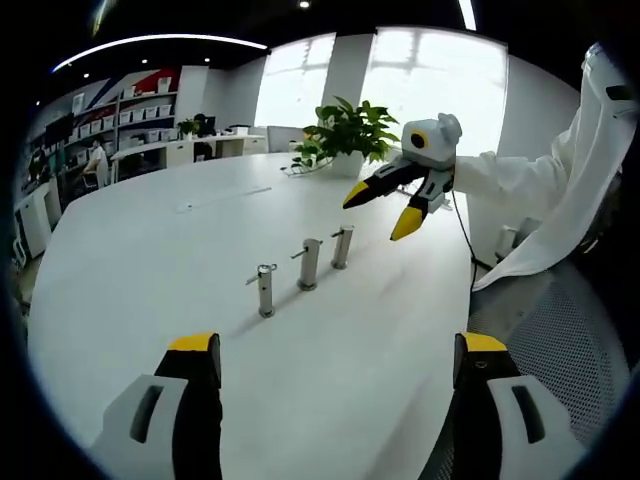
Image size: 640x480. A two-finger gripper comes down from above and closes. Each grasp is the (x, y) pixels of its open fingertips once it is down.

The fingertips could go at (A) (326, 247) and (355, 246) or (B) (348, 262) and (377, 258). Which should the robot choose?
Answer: A

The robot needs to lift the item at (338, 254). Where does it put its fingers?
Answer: [[336, 237], [349, 255]]

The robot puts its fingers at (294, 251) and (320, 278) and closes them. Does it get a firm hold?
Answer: Yes

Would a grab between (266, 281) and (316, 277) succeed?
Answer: No

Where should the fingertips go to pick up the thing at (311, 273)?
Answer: [[284, 257], [332, 273]]

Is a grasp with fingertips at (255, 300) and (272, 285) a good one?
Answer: No

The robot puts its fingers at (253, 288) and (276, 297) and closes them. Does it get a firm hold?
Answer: Yes

